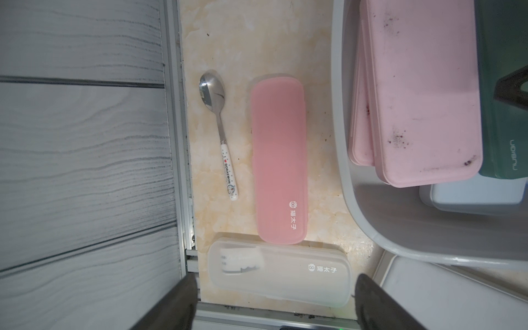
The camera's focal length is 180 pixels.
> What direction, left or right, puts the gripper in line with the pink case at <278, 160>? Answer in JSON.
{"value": "right"}
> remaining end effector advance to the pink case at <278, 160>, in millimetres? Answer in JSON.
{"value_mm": 170}
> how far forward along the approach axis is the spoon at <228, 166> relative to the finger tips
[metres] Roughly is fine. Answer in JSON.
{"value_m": 0.19}
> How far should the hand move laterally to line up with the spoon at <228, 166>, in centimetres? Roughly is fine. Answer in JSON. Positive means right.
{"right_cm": -6}
